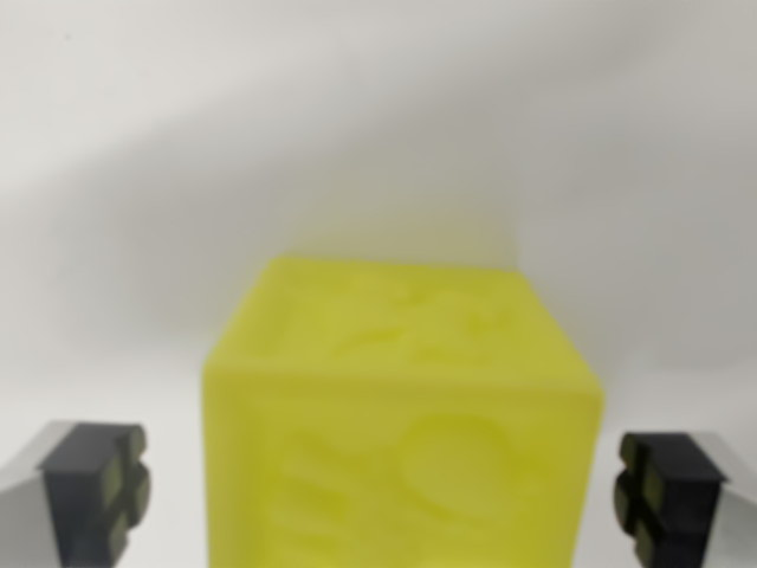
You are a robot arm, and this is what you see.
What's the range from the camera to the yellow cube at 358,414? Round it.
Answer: Looks like 9 cm.
